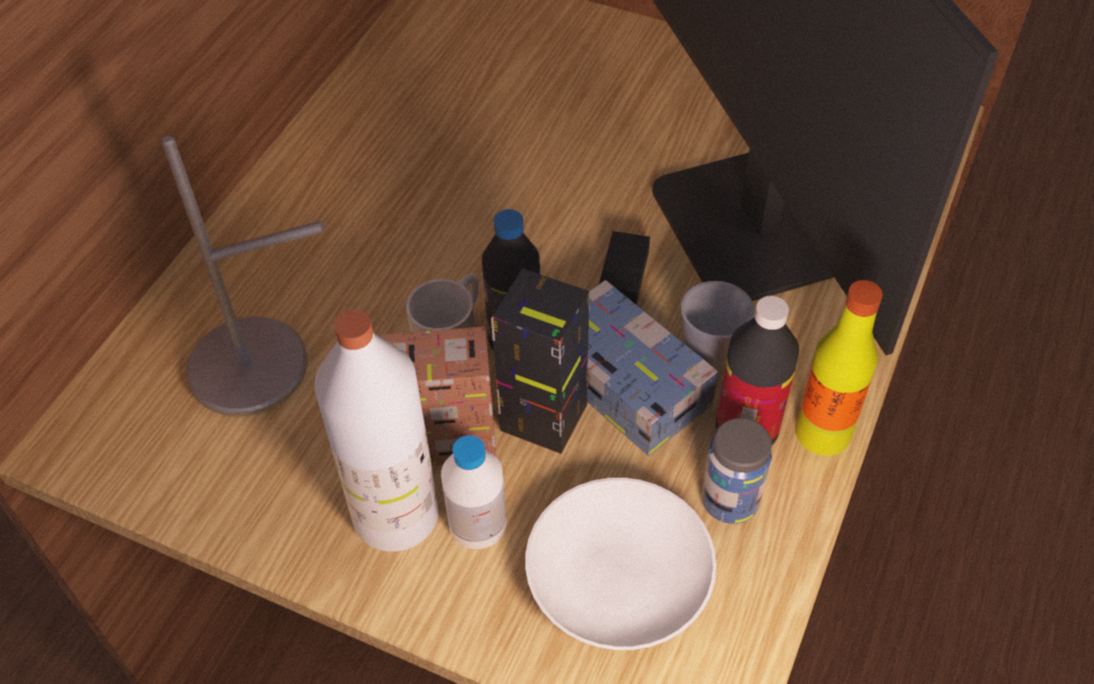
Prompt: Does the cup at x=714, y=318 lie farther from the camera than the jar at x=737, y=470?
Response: yes

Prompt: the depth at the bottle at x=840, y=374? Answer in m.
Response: Close to 1.161 meters.

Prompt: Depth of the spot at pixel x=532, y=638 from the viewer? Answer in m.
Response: Looks like 1.151 meters.

